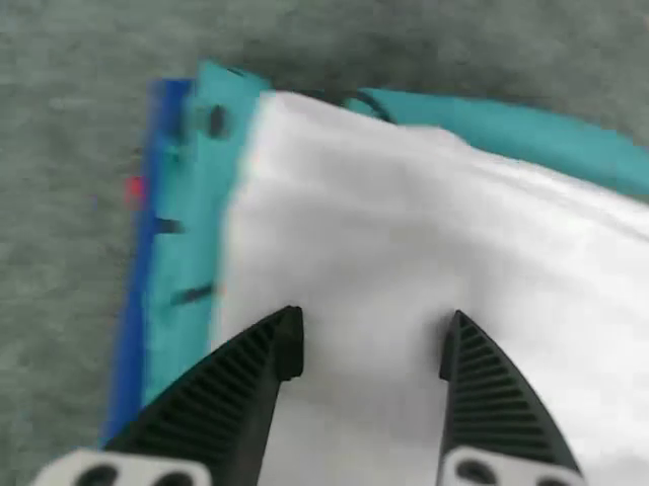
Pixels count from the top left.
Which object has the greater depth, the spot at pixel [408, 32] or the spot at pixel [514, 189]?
the spot at pixel [408, 32]
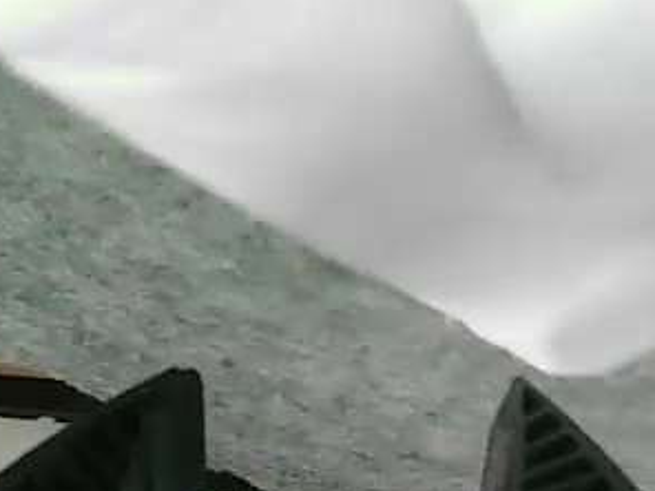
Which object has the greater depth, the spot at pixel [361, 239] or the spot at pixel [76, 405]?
the spot at pixel [76, 405]
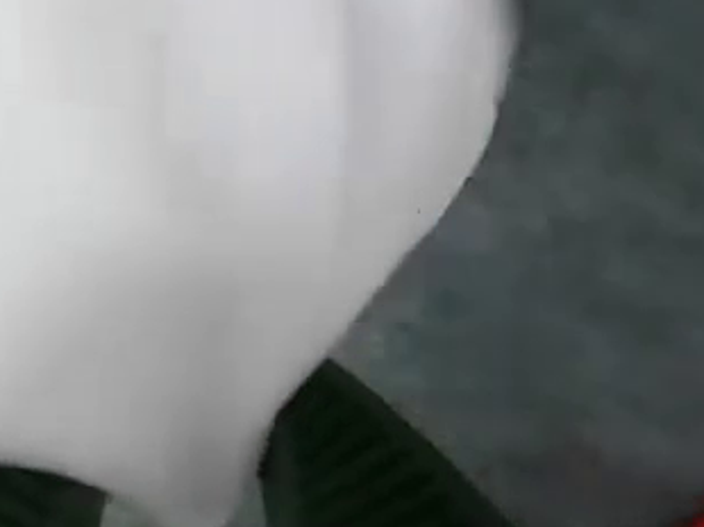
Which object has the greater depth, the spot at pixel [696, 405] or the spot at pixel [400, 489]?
the spot at pixel [696, 405]
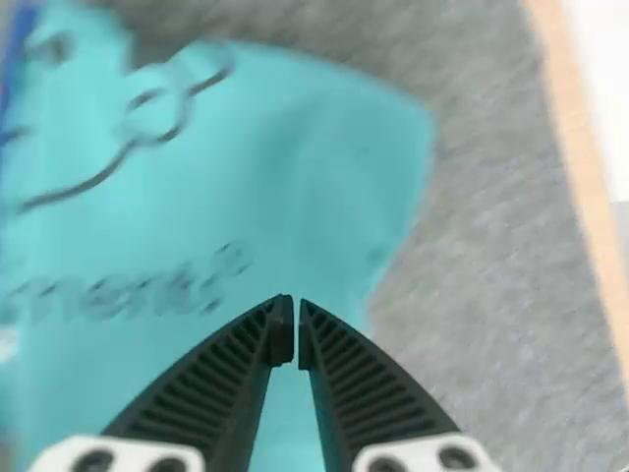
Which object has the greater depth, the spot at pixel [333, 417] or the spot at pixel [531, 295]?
the spot at pixel [531, 295]
